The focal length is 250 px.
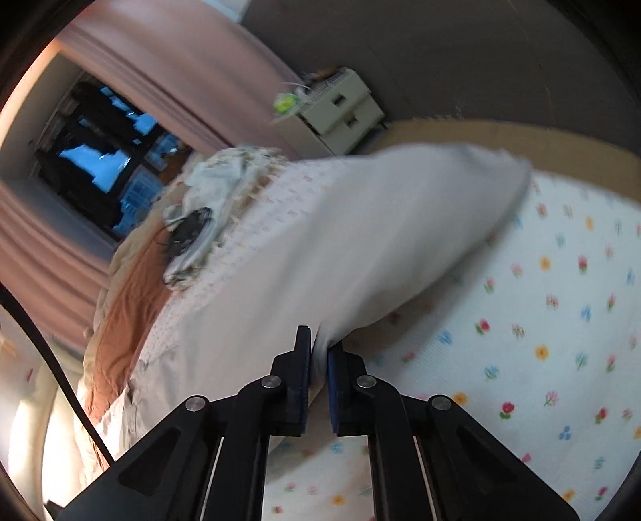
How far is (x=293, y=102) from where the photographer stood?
982 mm

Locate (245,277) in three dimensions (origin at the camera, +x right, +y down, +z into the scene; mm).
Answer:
(-75, 4, 263)

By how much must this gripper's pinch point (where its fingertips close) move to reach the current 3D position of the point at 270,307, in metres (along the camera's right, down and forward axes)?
(-0.040, -0.008, 0.084)

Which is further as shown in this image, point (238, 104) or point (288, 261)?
point (238, 104)

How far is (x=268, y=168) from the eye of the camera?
443mm

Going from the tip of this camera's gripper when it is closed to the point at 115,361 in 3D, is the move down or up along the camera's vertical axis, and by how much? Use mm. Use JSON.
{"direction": "down", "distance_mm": 271}

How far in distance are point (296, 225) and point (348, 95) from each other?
986 mm

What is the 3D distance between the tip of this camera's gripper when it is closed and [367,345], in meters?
0.045

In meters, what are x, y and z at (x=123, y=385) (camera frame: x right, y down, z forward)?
(-0.674, 0.390, 0.616)

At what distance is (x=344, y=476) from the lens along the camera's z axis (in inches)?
4.04

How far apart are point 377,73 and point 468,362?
1.297 meters

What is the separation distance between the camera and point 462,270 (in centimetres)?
13.3

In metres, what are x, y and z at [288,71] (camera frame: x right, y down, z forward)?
(-0.155, -1.157, 1.080)

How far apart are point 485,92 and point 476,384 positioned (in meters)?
1.061

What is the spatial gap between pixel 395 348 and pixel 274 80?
148.3 cm

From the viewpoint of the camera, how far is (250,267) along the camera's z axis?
0.272 m

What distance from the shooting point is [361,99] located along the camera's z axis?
0.933m

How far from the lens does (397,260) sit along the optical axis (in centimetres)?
13.3

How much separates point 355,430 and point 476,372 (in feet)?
0.219

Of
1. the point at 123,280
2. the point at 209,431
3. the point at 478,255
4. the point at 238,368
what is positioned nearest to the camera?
the point at 209,431

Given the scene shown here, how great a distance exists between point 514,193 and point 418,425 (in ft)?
0.502

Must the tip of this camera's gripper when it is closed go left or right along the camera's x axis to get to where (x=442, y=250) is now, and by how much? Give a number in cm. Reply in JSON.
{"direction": "right", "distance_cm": 7.2}

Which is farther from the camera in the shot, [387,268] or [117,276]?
[117,276]

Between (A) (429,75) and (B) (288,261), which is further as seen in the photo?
(A) (429,75)

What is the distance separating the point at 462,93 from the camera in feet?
2.224

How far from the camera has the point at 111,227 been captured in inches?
54.88

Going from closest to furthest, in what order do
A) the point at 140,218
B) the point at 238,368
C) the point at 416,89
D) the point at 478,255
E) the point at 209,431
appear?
1. the point at 209,431
2. the point at 478,255
3. the point at 238,368
4. the point at 416,89
5. the point at 140,218
